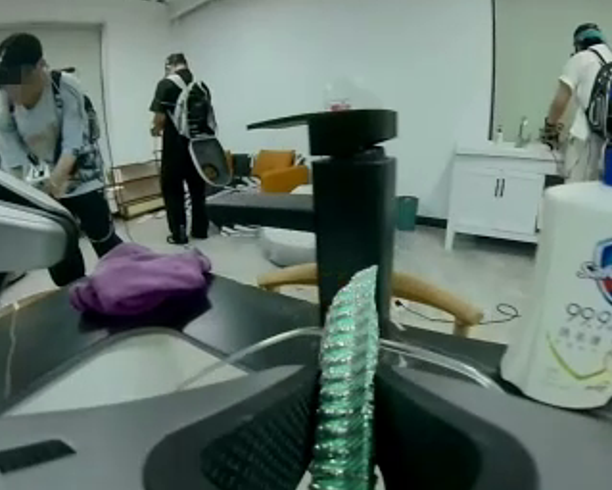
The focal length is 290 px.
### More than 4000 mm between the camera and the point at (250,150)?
No.

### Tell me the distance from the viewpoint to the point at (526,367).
147 mm.

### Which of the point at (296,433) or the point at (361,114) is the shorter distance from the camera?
The point at (296,433).

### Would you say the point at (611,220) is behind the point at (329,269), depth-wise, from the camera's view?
No.

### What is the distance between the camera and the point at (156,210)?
3641 mm.

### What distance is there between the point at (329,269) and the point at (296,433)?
116 mm.

